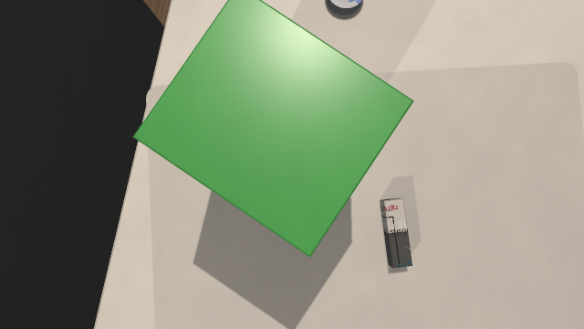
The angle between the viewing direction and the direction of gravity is 3°.
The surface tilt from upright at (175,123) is 90°.
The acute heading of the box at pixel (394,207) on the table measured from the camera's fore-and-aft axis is 4°.
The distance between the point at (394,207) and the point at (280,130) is 8in.
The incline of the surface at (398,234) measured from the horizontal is 0°.
